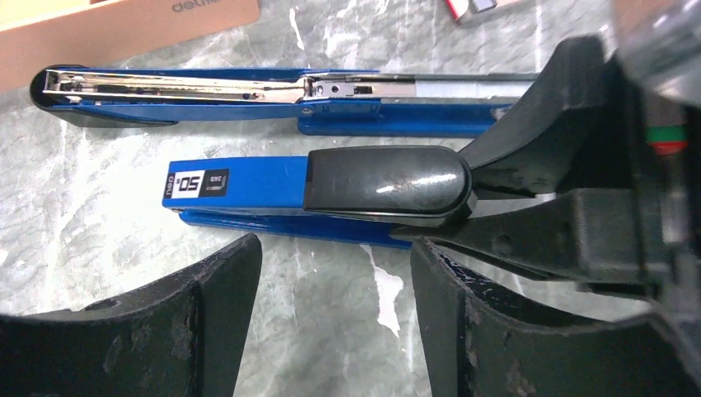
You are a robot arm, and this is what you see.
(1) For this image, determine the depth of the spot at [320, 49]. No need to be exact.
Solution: 23 cm.
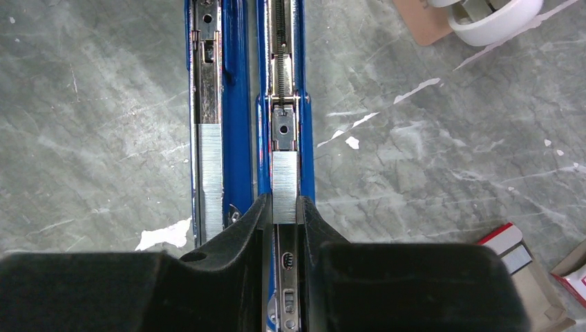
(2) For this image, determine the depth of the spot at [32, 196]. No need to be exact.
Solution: 18 cm.
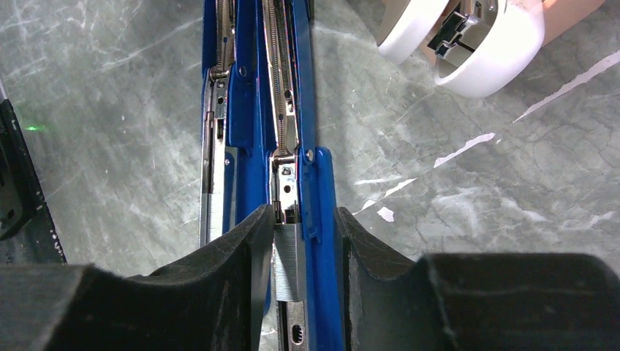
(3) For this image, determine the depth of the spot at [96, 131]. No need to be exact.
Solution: 25 cm.
